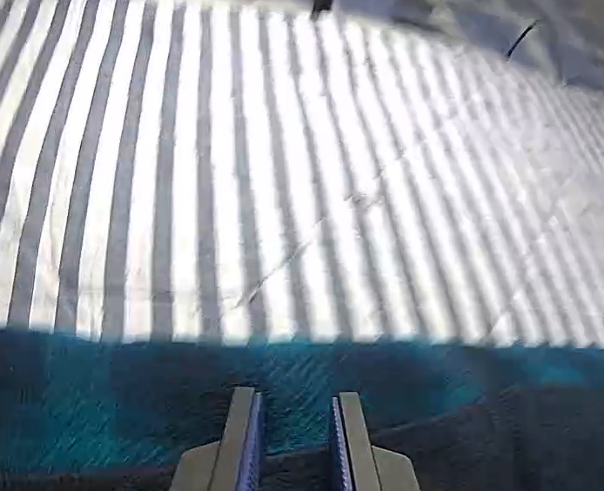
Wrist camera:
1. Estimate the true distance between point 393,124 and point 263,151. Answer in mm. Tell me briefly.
As the crow flies, point 393,124 to point 263,151 is 108 millimetres.
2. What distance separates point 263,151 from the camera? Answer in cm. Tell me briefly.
The camera is separated from point 263,151 by 32.5 centimetres.
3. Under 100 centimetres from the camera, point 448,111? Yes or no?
Yes
